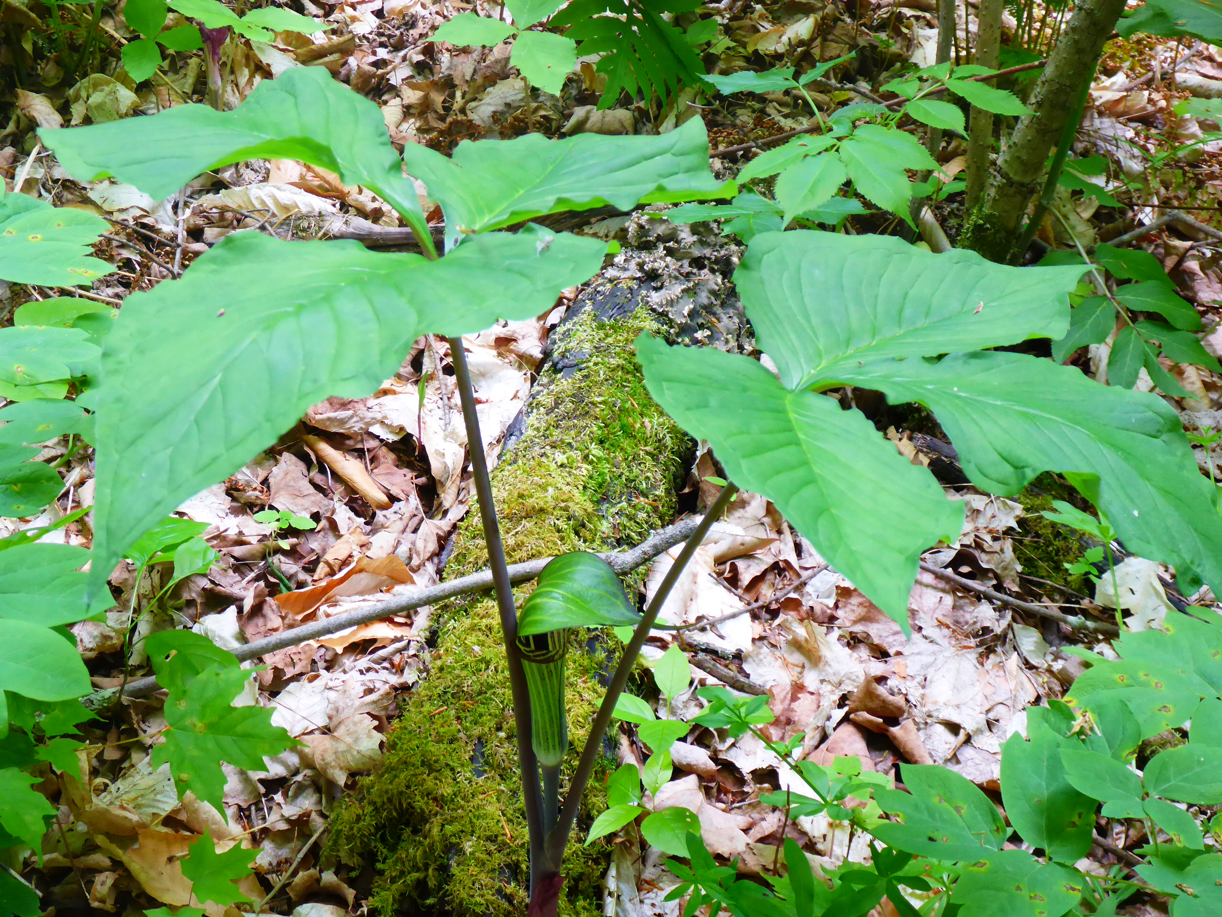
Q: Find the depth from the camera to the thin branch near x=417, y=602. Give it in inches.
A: about 24.9 inches
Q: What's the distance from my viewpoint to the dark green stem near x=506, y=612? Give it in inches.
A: about 16.4 inches
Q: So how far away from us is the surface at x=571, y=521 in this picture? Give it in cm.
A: about 69.8 centimetres
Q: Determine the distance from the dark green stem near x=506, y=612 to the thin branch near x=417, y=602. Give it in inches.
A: about 9.3 inches
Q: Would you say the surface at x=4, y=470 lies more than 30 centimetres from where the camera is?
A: yes
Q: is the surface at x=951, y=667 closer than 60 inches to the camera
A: yes
